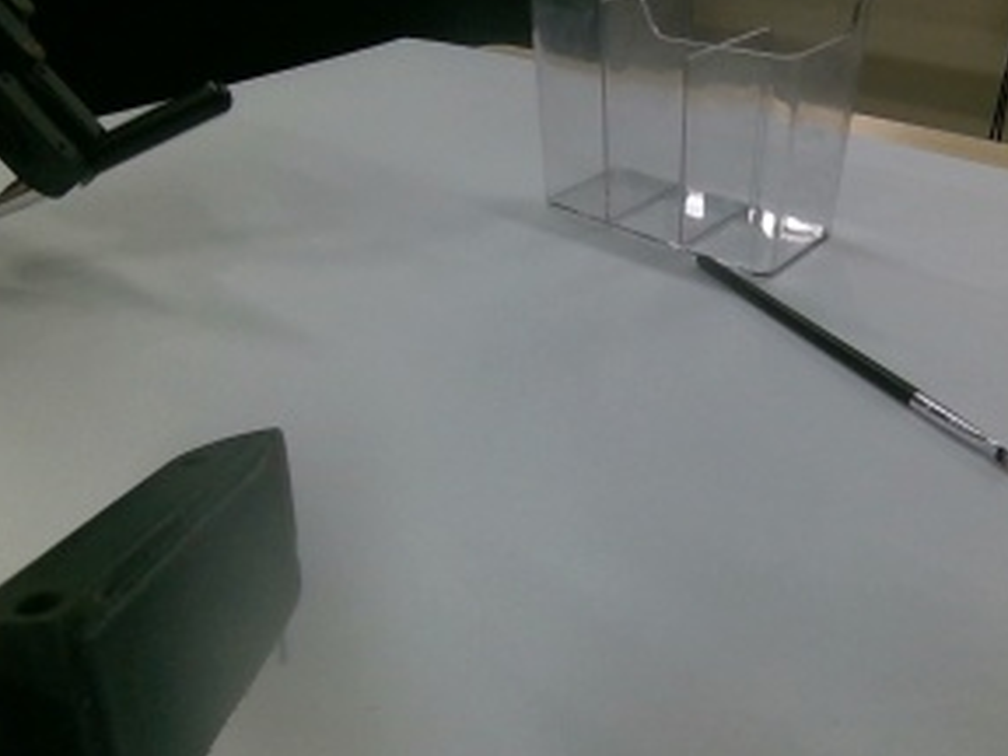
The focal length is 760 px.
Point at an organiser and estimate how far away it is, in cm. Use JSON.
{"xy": [698, 78], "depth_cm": 27.7}
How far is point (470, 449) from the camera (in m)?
0.232
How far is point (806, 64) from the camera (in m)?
0.258
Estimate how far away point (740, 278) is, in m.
0.300
